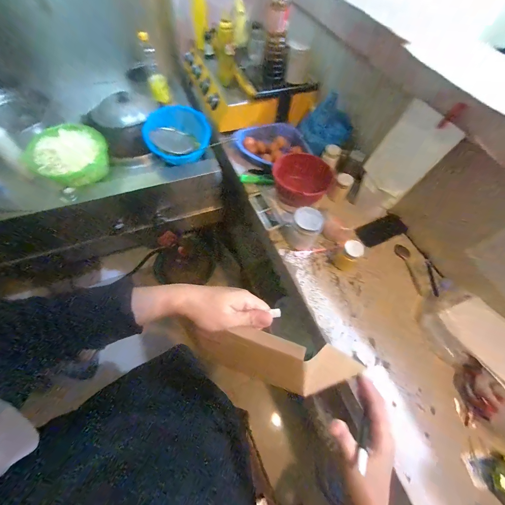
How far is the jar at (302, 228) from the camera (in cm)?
70.0
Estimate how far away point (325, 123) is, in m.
0.84
